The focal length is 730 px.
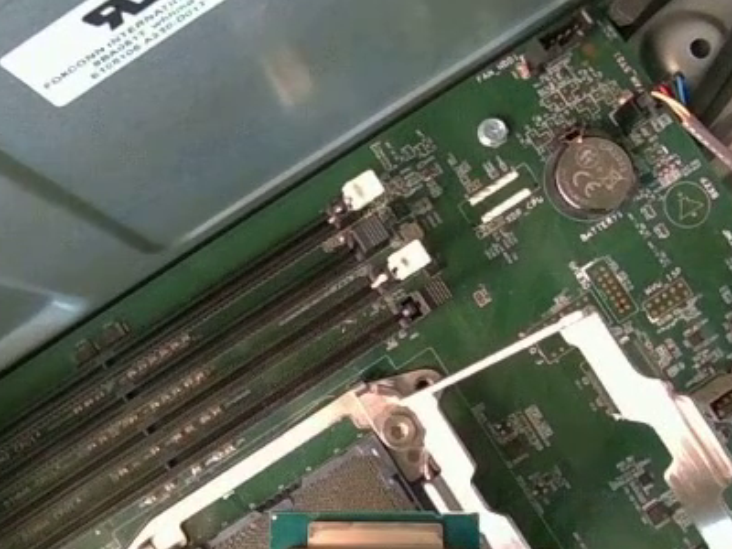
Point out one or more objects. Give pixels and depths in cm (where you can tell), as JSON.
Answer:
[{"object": "green motherboard", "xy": [542, 266], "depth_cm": 19.4}, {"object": "cpu cover", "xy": [652, 423]}]

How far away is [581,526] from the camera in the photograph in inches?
7.35

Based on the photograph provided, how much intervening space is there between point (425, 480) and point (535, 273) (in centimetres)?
6.1

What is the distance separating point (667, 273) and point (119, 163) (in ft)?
0.470

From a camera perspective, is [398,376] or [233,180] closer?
[233,180]

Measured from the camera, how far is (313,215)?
0.629ft

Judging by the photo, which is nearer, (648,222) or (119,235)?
(119,235)

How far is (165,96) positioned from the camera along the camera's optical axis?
109 mm

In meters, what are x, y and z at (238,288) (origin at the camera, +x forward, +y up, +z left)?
(0.186, -0.004, 0.033)

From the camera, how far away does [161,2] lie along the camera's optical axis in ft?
0.287

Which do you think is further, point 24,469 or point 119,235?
point 24,469

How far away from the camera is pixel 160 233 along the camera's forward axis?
168 mm

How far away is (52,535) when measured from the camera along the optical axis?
17.9cm

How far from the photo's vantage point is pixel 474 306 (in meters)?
0.192

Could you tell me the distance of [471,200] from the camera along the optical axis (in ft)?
0.642

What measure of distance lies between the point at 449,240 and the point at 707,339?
7.3 cm

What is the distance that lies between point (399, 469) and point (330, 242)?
0.062m

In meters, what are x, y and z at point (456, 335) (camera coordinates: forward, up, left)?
(0.191, -0.016, -0.024)
